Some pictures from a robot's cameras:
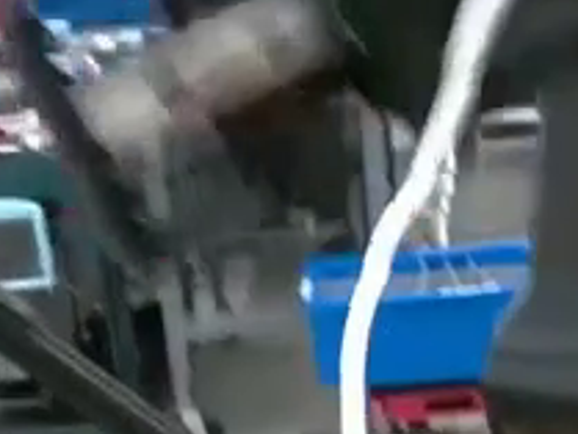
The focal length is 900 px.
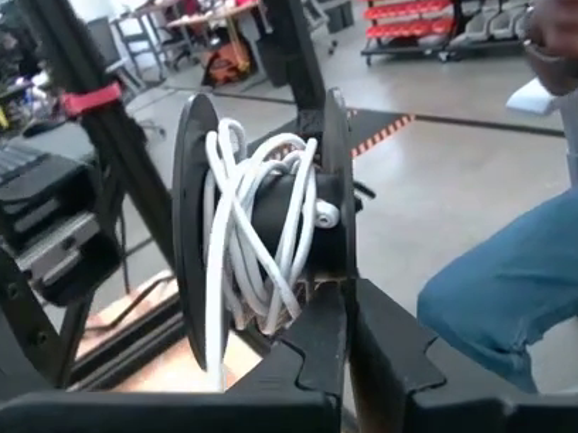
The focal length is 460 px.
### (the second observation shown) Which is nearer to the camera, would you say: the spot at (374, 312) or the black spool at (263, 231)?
The spot at (374, 312)

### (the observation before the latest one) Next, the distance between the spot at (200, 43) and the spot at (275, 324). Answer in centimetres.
Approximately 252.2 cm

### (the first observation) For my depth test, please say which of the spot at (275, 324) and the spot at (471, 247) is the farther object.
The spot at (275, 324)

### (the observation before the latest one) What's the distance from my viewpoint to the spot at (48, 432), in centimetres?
Approximately 237.4 cm

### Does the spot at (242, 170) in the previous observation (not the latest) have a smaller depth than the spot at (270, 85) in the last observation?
Yes

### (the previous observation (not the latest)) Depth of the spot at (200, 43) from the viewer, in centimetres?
Approximately 15.7 cm

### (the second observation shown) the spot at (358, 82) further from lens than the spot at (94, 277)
Yes

